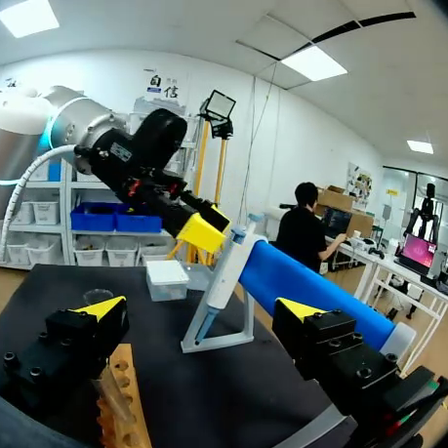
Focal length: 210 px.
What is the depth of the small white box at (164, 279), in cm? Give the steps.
True size ≈ 11.6 cm
Endpoints: (146, 281), (188, 278)
Apparent size = √((188 − 146)² + (281 − 278)²) = 42 px
Depth = focal length × true size ÷ apparent size = 210 × 11.6 ÷ 42 = 58.0 cm
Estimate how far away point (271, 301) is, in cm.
21.9
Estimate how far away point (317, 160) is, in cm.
292.1
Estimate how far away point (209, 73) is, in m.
2.046
